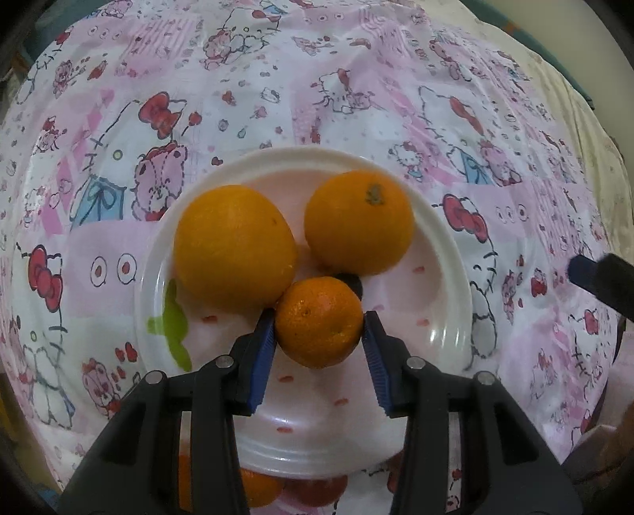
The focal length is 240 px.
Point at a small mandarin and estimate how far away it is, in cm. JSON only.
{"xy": [319, 327], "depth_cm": 10.1}
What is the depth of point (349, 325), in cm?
10.5
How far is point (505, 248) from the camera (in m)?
0.171
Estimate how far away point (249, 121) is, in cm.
15.7
